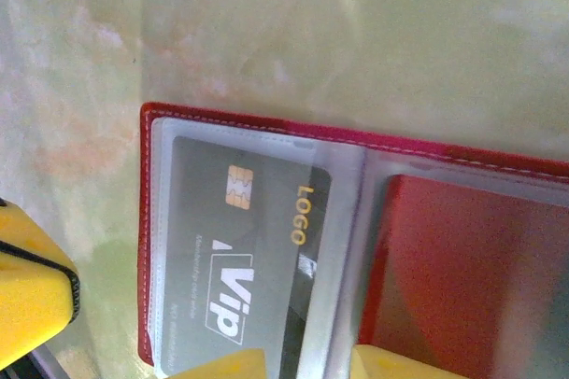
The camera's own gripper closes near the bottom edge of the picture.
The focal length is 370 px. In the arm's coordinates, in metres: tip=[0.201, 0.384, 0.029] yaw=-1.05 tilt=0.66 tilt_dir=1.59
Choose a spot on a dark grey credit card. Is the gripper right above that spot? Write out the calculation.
Dark grey credit card: at (248, 211)
Going straight down, the gripper lands at: (323, 352)
Offset right in the image ≈ -0.024 m
Offset up in the image ≈ 0.038 m
Image right, in the arm's axes = (cos(yaw), sin(yaw)) = (cos(-1.05), sin(-1.05)) = (0.498, -0.867)
Image up, in the arm's axes = (-sin(yaw), cos(yaw)) = (0.867, 0.498)
Move = offset right * image right + offset up * image up = -0.024 * (0.498, -0.867) + 0.038 * (0.867, 0.498) = (0.021, 0.040) m
Goal = tip + move = (0.201, 0.384) + (0.021, 0.040) = (0.222, 0.424) m
Length of the move = sqrt(0.021^2 + 0.040^2) = 0.045 m
Lined up (within 0.02 m)? 0.045 >= 0.02, so no
